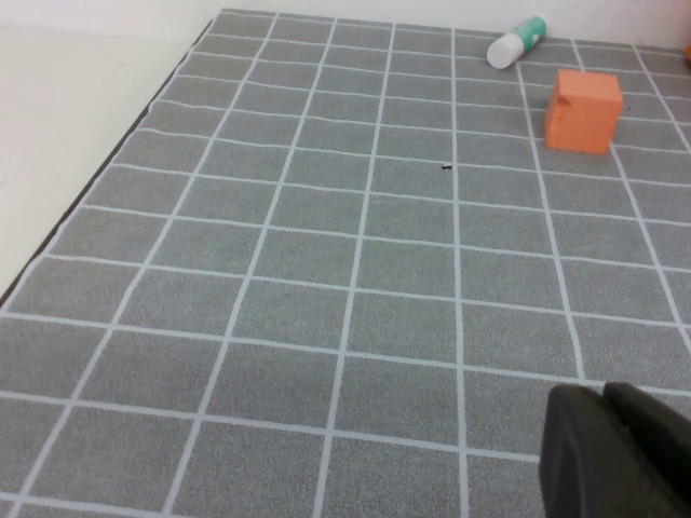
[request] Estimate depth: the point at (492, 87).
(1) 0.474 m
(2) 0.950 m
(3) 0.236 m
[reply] (1) 0.474 m
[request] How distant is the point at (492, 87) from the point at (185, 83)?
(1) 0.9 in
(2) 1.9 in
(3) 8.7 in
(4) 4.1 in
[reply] (3) 8.7 in
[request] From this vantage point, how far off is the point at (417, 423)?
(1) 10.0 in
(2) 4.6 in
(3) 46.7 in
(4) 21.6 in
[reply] (1) 10.0 in
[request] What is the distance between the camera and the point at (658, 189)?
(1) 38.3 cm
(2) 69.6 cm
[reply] (1) 38.3 cm
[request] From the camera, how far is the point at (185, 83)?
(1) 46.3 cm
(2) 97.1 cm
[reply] (1) 46.3 cm
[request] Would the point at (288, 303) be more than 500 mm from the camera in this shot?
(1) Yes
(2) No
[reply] (2) No
